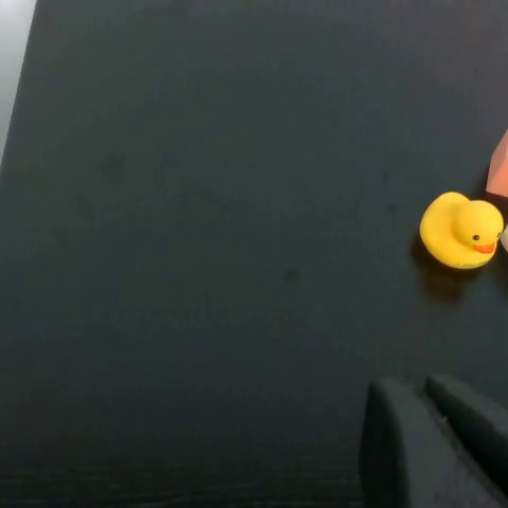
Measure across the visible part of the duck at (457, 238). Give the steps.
Actual size ~ 4.8 cm
Edges: (448, 266), (470, 201)
Size in the image = sqrt((470 - 448)**2 + (266 - 201)**2) = 69 px
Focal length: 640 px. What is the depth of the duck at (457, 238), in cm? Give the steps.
Distance from the camera = focal length * actual size / size in the image = 640 * 4.8 / 69 = 44.5 cm
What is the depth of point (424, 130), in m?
0.545
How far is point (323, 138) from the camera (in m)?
0.540
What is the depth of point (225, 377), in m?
0.406
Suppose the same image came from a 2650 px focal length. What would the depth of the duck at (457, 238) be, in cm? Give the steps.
Distance from the camera = focal length * actual size / size in the image = 2650 * 4.8 / 69 = 184.3 cm
